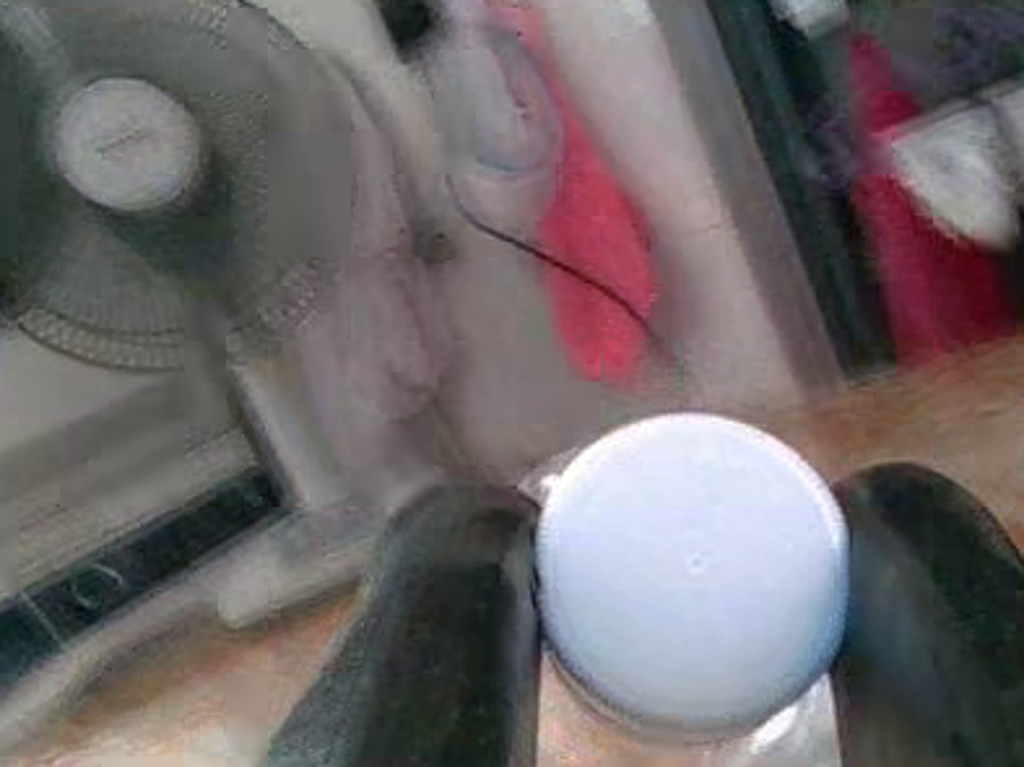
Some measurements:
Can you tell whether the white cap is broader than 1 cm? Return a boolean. True
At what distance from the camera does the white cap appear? 8.8 cm, roughly.
